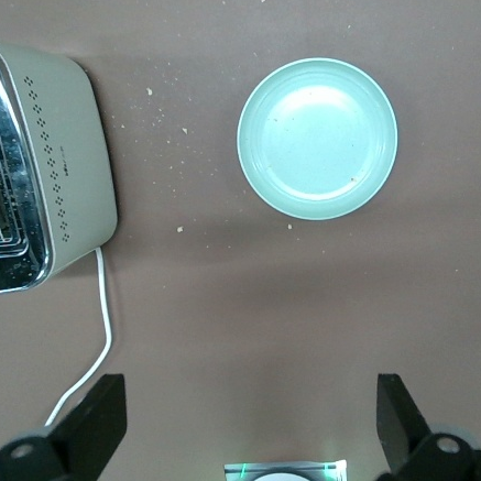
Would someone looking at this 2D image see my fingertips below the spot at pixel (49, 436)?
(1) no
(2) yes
(1) no
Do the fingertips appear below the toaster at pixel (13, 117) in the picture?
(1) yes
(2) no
(1) yes
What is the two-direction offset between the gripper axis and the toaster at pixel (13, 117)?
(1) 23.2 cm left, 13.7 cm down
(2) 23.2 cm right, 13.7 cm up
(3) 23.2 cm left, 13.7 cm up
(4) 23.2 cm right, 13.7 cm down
(3) 23.2 cm left, 13.7 cm up
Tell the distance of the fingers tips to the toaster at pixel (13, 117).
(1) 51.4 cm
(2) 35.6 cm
(2) 35.6 cm
